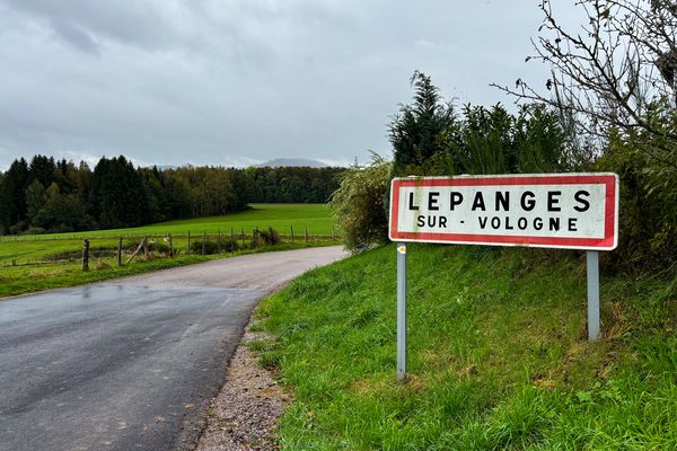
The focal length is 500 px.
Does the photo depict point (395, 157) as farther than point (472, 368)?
Yes

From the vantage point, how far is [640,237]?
455cm

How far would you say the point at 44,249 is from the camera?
1797 inches

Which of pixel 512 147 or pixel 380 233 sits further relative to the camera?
pixel 380 233

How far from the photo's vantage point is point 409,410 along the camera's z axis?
3.99 meters

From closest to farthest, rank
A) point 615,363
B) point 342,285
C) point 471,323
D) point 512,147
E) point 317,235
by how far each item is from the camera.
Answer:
point 615,363 → point 471,323 → point 512,147 → point 342,285 → point 317,235

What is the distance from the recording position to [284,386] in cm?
560

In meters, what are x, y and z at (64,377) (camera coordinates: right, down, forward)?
(-3.30, 1.83, 6.06)

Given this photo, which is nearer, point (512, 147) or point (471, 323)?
point (471, 323)

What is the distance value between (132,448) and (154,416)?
0.72 m

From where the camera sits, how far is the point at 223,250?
36000 mm

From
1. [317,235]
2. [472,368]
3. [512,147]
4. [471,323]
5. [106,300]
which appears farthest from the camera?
[317,235]

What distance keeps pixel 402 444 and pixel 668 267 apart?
2725 millimetres

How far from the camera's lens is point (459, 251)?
813cm

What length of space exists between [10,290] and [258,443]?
1407cm

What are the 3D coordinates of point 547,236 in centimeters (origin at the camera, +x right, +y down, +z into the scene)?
(163, 8, 392)

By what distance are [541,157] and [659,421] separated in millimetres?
4233

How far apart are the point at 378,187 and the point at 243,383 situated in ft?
32.4

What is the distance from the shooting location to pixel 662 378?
10.1 ft

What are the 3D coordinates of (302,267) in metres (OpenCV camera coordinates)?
(-1.57, 1.87, 22.17)

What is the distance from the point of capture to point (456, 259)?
784cm

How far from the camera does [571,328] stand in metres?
4.06

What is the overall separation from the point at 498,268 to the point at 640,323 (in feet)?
9.06
